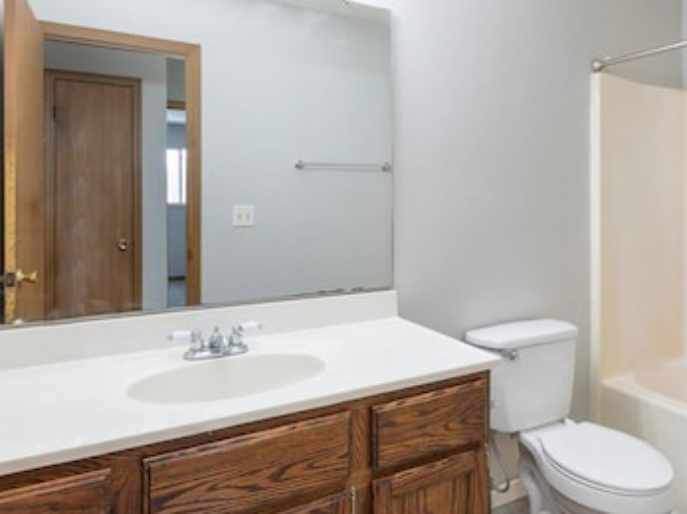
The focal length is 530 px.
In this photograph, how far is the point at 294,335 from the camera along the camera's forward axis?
1.68m

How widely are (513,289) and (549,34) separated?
1097 mm

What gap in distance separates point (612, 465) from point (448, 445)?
2.17ft

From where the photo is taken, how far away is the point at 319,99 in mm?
1714

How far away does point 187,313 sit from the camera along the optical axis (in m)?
1.58

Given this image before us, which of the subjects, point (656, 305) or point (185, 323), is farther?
point (656, 305)

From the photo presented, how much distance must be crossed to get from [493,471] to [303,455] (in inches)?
50.0

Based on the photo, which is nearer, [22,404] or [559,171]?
[22,404]

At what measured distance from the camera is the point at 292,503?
3.94 feet

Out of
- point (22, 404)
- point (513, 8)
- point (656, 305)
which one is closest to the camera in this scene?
point (22, 404)

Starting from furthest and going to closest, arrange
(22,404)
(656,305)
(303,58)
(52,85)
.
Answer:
(656,305) > (303,58) > (52,85) > (22,404)

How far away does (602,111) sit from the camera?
7.20ft

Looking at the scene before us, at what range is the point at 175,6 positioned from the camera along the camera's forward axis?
151 centimetres

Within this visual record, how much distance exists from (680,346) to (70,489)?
8.78ft

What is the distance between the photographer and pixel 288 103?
1674 millimetres

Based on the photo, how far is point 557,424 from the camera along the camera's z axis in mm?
2023

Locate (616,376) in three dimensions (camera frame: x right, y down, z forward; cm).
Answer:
(126, 54, 235)

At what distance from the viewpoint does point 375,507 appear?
4.25 ft

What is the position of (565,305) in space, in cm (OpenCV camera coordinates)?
(98, 21, 224)

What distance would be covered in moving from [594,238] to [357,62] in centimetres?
134

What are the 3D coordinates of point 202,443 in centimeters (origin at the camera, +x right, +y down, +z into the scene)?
(-26, 35, 110)

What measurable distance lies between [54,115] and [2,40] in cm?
21

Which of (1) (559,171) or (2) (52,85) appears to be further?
(1) (559,171)
